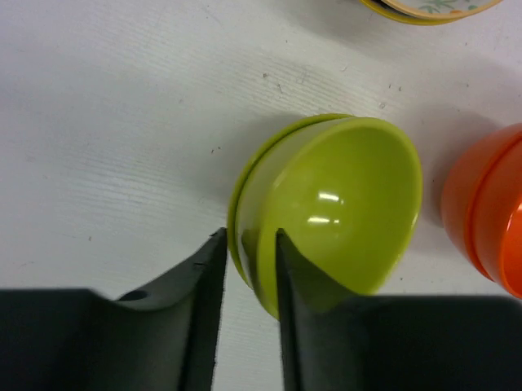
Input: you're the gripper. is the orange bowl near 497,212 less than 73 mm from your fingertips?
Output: No.
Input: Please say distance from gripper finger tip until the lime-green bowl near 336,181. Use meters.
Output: 0.08 m.
